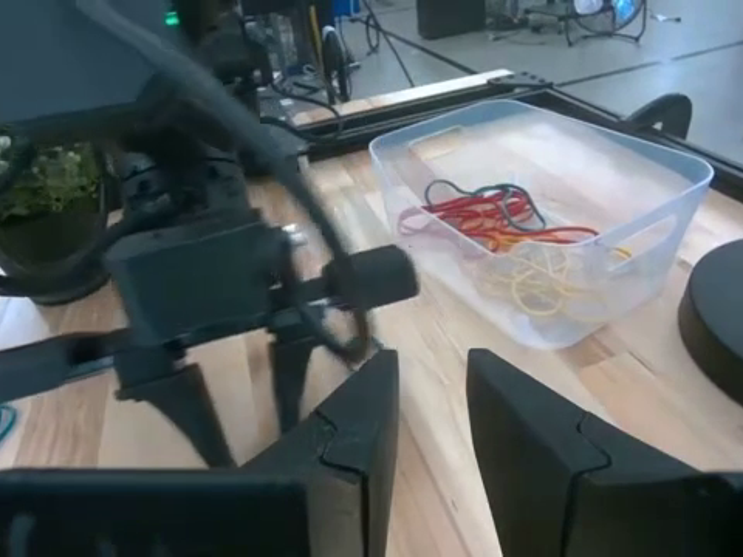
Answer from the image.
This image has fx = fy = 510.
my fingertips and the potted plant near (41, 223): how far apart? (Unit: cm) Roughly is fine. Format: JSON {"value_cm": 35}
